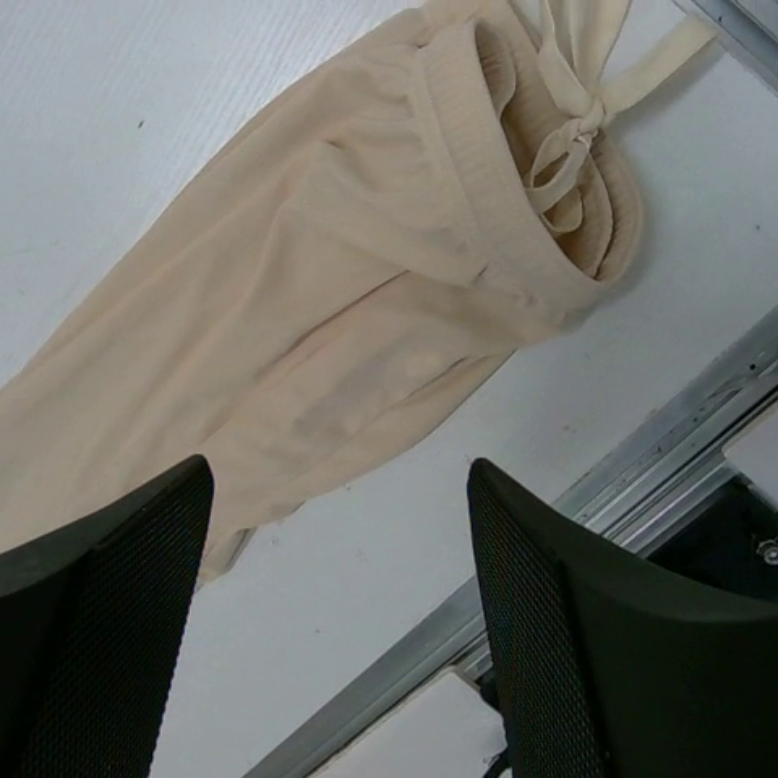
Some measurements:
[request] Reading the picture as a north-up map, is the ribbed waistband at x=512, y=242 further south than the pale drawstring at x=581, y=28?
[reply] Yes
[request] Sideways bump of the ribbed waistband at x=512, y=242 with the gripper: leading edge is left or right, camera view?
[reply] Right
[request] If the camera were level and pointing due south, would the ribbed waistband at x=512, y=242 be toward the east or west?
[reply] West
[request] I want to add a text label beside the pale drawstring at x=581, y=28 on its side facing the gripper. Should it go to the left or right of the pale drawstring at x=581, y=28?
[reply] Left
